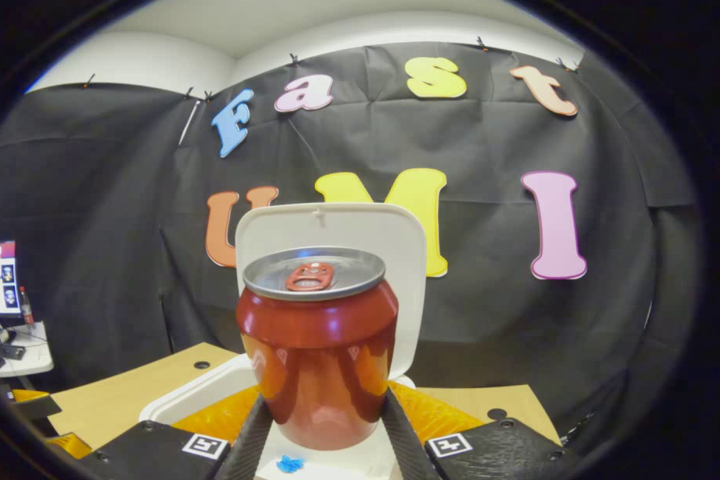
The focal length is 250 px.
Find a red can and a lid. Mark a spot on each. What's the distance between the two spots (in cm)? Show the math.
Red can: pixel (317, 306), depth ≈ 7.7 cm
Lid: pixel (304, 274), depth ≈ 9.0 cm
Gap in the image plane ≈ 1.3 cm
Depth gap = 9.0 - 7.7 = 1.3 cm
Straight-line distance = sqrt(gap in the image plane^2 + depth gap^2) = sqrt(1.3^2 + 1.3^2) = 1.8 cm
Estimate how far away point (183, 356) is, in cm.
73.9
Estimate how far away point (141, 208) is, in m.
0.83
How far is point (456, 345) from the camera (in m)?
0.52
